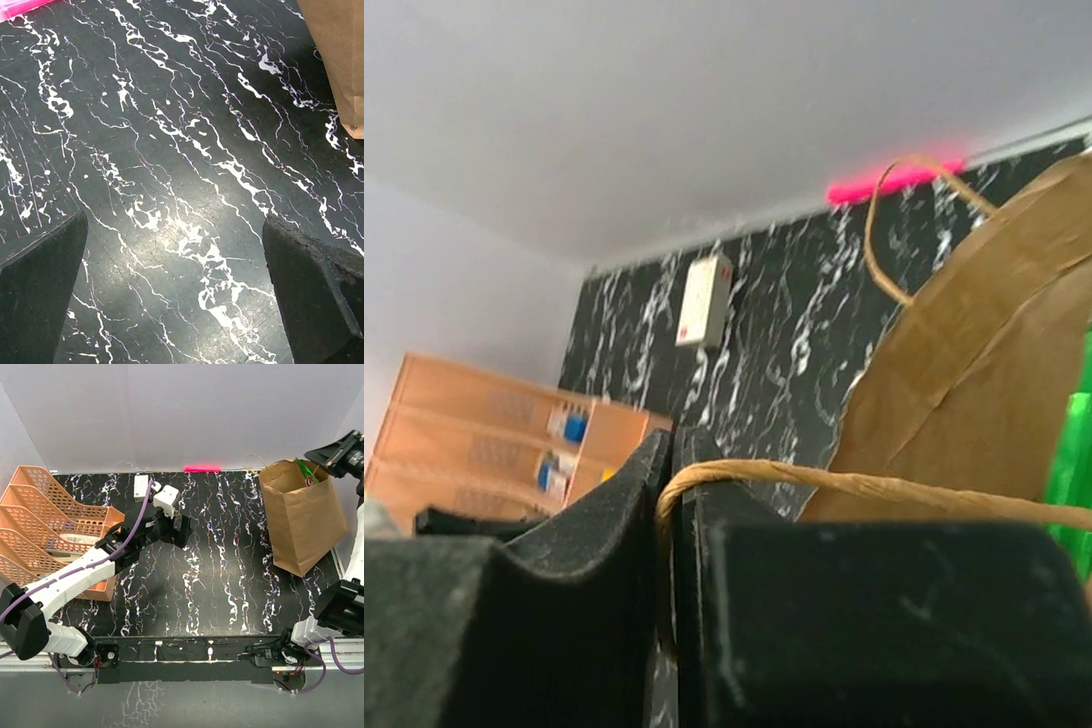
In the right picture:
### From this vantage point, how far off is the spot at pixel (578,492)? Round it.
78 cm or so.

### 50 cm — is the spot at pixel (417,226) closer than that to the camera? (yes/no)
No.

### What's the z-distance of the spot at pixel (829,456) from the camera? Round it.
It's 60 cm away.

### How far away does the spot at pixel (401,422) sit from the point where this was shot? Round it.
About 86 cm from the camera.

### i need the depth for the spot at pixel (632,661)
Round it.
The spot at pixel (632,661) sits about 6 cm away.

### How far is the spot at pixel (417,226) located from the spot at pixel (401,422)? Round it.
Looks like 33 cm.

